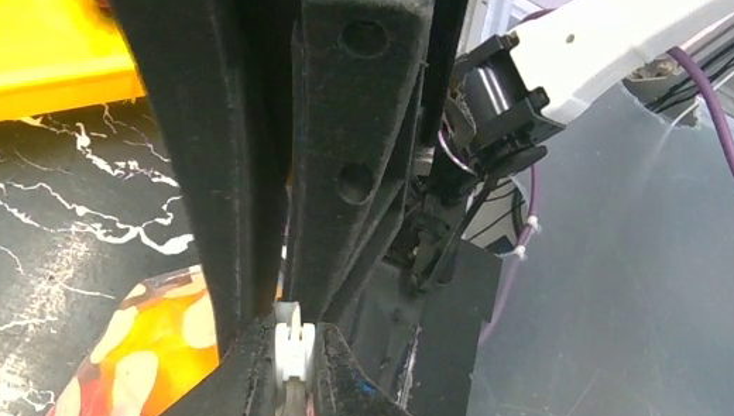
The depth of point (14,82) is 36.4 cm.
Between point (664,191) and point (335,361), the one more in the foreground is point (335,361).
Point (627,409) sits 54.6 cm from the camera.
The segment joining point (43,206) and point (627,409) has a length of 50.7 cm.
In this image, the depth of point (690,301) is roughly 64.2 cm.
